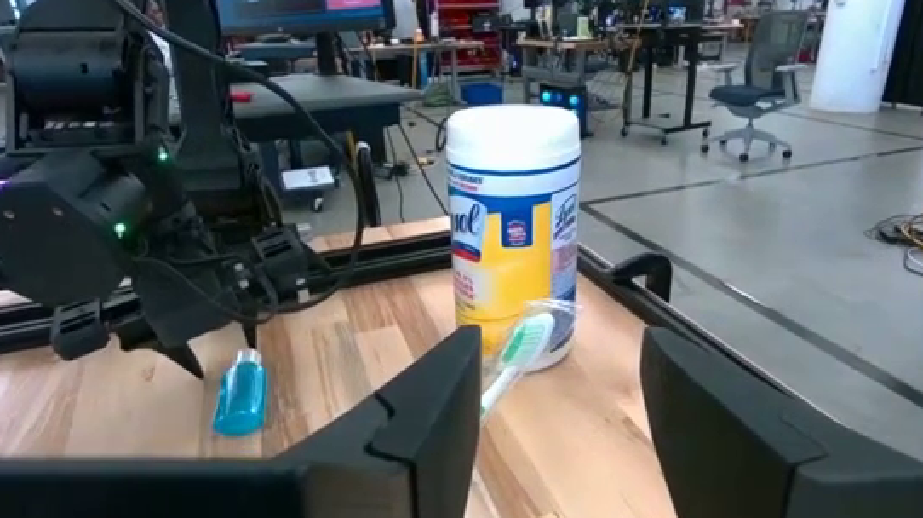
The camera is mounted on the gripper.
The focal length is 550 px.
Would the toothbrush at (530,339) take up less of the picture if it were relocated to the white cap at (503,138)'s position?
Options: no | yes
yes
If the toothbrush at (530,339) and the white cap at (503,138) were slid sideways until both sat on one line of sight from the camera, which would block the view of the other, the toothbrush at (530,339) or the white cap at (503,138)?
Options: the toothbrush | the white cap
the toothbrush
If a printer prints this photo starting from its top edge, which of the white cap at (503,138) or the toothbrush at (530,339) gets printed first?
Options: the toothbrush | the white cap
the white cap
